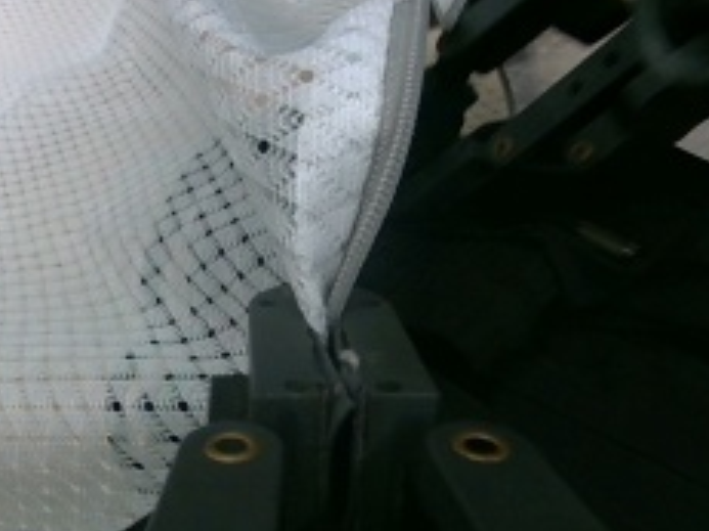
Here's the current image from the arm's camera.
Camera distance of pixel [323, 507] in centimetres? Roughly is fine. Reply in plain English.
About 8 cm.
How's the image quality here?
It's soft and low-res, with the right side mostly lost in shadow.
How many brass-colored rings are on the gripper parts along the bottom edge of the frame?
Two
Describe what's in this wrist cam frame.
A dark gripper is pinching the edge of white mesh fabric with a grey zipper along it, with dark, hard-to-make-out surroundings on the right.
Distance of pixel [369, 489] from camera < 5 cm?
no
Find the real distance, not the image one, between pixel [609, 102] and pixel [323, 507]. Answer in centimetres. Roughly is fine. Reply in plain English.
Looks like 15 cm.
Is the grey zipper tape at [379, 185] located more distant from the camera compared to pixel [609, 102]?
no
